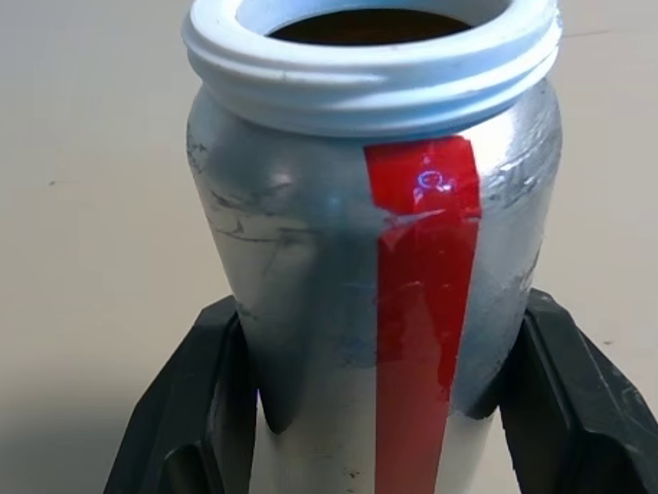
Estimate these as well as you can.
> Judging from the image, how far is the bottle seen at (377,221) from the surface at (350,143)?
Approximately 9 mm.
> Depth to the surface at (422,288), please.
Approximately 73 mm.
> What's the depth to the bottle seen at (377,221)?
Approximately 67 mm.
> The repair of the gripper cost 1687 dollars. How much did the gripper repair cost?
The gripper repair cost 1687 dollars.
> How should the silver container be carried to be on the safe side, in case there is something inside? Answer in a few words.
Keep it upright and steady
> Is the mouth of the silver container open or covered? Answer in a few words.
Open, with no lid on
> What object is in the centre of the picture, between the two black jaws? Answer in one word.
Bottle
